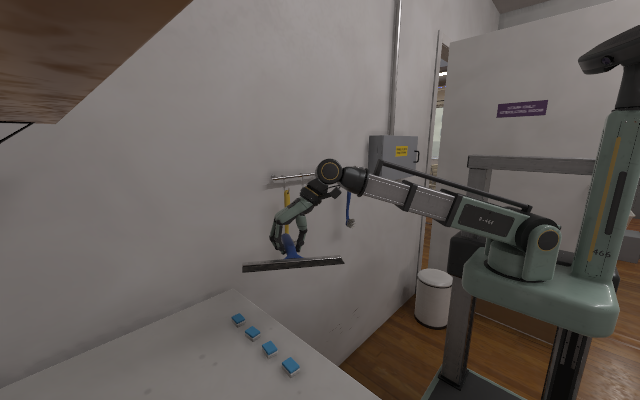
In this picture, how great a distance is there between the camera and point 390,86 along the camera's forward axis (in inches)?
61.40

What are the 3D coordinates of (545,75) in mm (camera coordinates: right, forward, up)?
(1365, 1586, 754)

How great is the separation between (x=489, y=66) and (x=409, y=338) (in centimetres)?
195.1

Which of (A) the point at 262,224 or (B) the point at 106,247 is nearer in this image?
(B) the point at 106,247

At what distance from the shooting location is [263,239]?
3.439 ft

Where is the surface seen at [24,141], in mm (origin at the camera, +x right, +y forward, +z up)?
(-625, 554, 124)

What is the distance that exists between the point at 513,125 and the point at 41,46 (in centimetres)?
219.0

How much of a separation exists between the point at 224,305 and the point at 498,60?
7.061ft

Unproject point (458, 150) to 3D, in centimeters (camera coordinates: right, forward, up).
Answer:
(105.8, 200.1, 37.8)

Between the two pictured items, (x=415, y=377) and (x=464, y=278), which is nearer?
(x=464, y=278)

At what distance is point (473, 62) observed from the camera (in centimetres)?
184.4

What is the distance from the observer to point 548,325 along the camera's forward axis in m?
1.76

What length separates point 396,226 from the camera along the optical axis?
190.1 cm

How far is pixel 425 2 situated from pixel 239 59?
1523mm

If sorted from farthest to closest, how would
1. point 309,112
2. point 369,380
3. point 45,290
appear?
point 369,380, point 309,112, point 45,290

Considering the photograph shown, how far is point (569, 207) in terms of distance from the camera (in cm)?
159.6

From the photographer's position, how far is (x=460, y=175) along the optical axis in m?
2.02

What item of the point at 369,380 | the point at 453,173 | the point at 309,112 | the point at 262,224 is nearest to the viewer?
the point at 262,224

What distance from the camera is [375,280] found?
179.2 cm

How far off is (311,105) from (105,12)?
44.22 inches

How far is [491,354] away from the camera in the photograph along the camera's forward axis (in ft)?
5.57

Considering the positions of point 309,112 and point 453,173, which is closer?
point 309,112

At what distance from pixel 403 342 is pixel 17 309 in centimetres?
189.0
